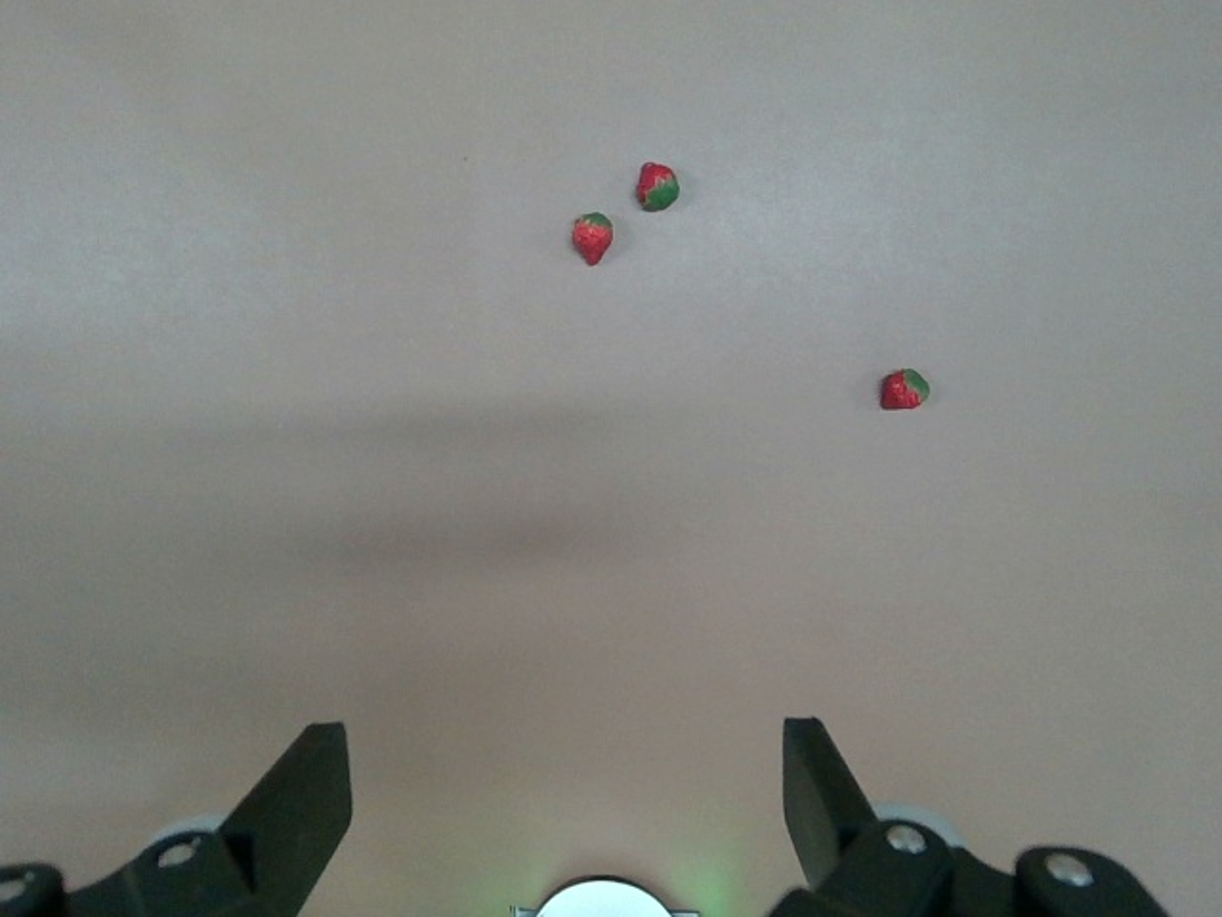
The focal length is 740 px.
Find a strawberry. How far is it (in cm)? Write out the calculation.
Position in the image: (592, 228)
Edges: (592, 213), (592, 264)
Apparent span = 264 - 213 = 51 px
Real span ≈ 3.9 cm
Distance = focal length * real span / apparent span = 740 * 3.9 / 51 = 56.6 cm
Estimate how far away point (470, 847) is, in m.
0.73
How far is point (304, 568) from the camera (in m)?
0.67
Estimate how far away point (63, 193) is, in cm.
60.8
